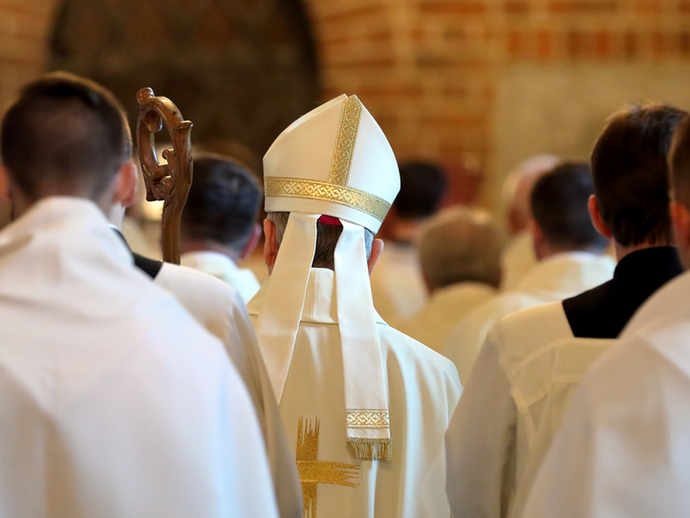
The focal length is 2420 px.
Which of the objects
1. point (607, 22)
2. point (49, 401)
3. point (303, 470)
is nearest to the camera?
point (49, 401)

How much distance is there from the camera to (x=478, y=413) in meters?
5.34

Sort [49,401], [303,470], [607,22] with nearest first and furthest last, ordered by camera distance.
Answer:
[49,401], [303,470], [607,22]

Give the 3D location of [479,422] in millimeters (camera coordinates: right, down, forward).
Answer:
(296, 359, 5308)

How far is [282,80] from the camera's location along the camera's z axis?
60.4ft

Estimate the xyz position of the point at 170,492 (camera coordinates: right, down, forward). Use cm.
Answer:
(-28, 37, 384)

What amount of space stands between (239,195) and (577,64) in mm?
10105

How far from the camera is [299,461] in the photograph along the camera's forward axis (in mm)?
5356

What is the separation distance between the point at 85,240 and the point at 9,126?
0.34 m

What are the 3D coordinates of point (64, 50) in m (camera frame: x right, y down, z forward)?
(-2.09, -1.55, 18.06)

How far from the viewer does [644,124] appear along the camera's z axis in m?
5.20

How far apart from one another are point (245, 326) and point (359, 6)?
1268 centimetres

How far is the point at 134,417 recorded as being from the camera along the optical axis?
3.79 metres

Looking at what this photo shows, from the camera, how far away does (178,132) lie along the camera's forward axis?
541 centimetres

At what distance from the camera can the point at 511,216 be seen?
1312 cm

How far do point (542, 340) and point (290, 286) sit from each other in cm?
57

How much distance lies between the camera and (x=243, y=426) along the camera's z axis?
394cm

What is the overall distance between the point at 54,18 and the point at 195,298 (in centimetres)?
1349

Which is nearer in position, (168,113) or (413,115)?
(168,113)

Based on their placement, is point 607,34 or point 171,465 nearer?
point 171,465

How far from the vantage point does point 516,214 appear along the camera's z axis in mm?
12913

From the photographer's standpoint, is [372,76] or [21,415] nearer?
[21,415]

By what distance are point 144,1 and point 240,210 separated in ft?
36.0
